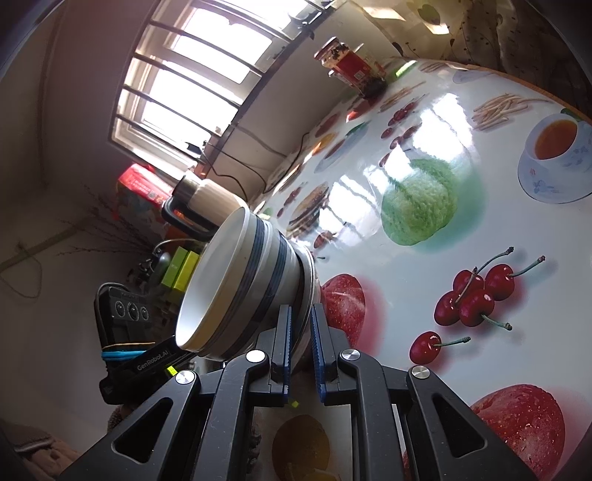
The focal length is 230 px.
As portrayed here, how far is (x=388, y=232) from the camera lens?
6.49 inches

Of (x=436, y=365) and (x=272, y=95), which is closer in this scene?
(x=436, y=365)

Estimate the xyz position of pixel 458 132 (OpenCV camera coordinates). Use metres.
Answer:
(0.136, -0.100, 0.135)

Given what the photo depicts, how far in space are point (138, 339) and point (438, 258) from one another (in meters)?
0.282

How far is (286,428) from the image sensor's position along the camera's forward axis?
13.9cm

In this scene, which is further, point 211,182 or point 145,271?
point 145,271

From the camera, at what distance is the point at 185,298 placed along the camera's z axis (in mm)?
180

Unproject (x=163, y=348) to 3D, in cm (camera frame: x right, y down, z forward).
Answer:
(-10.8, 7.9, 15.1)

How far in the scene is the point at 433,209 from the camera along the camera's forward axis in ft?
0.442

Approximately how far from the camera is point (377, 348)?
0.403 ft

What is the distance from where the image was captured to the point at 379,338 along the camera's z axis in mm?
126

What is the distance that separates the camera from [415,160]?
17.2 cm

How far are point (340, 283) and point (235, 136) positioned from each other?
0.698 metres

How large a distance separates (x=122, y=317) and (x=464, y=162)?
0.336 metres

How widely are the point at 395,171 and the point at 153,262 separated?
816 mm

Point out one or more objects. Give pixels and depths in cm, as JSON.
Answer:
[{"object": "white bowls", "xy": [236, 281], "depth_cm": 11.3}]

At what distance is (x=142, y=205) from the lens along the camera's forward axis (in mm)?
748

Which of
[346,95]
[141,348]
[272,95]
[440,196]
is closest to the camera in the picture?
[440,196]
